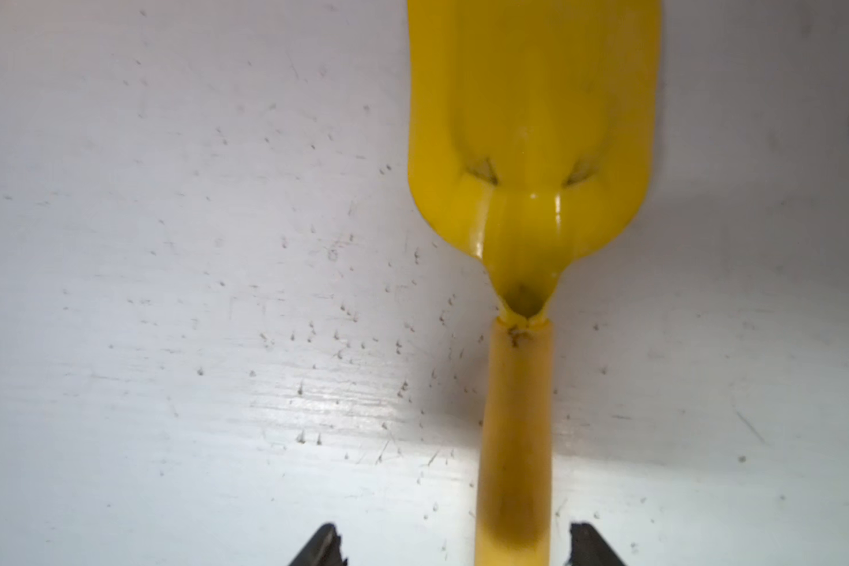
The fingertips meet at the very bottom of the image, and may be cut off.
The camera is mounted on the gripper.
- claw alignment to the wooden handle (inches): right: 0.7 and up: 0.2
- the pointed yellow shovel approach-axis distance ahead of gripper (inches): 1.9
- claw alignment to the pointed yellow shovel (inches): right: 0.8 and up: 3.9
